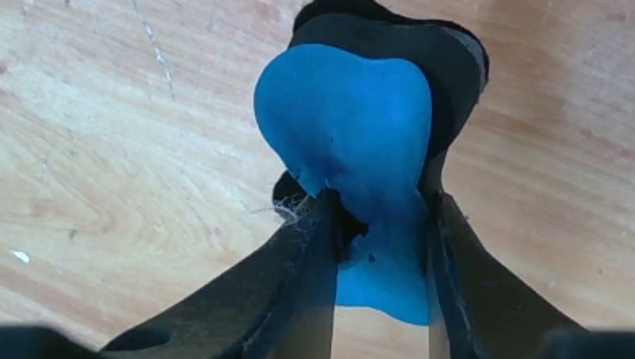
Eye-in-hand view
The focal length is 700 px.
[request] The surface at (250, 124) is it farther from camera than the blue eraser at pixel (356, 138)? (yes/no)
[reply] Yes.
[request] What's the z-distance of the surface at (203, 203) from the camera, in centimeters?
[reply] 25.5 centimeters.
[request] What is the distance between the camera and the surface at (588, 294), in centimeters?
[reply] 22.3 centimeters.
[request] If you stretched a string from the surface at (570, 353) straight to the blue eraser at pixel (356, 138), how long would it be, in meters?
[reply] 0.087 meters.
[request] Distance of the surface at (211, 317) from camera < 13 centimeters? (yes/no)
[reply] Yes.
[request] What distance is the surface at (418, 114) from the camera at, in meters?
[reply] 0.112 meters.
